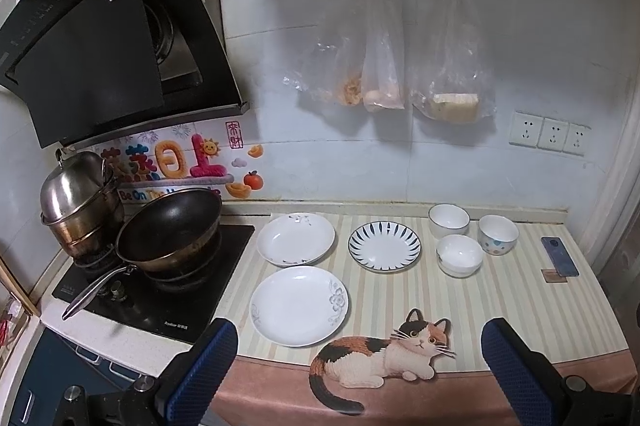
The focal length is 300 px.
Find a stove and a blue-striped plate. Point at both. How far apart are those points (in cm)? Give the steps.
Stove: pixel (162, 281), depth ≈ 61.1 cm
Blue-striped plate: pixel (384, 246), depth ≈ 75.0 cm
Gap across the image ≈ 55.6 cm
Depth gap = 75.0 - 61.1 = 13.9 cm
Straight-line distance = √(gap across the image² + depth gap²) = √(55.6² + 13.9²) = 57.3 cm
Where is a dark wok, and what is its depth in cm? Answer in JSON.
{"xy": [170, 230], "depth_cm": 70.3}
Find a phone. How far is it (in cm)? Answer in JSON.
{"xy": [560, 256], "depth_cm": 68.8}
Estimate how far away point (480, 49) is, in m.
0.47
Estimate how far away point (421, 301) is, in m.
0.61
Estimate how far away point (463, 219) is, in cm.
74.1
